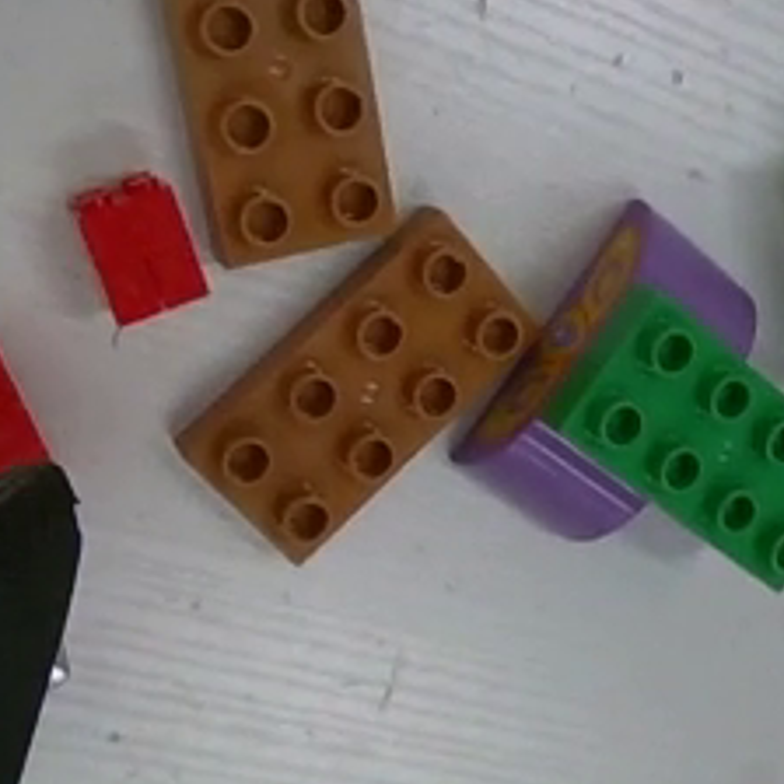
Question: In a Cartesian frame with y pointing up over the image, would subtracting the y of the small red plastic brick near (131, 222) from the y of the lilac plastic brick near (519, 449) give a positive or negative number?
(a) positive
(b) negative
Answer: b

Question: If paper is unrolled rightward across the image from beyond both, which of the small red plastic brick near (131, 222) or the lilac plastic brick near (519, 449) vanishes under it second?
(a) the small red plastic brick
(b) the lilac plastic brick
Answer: b

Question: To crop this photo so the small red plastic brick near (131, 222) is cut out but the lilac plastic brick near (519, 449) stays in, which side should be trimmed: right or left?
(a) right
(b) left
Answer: b

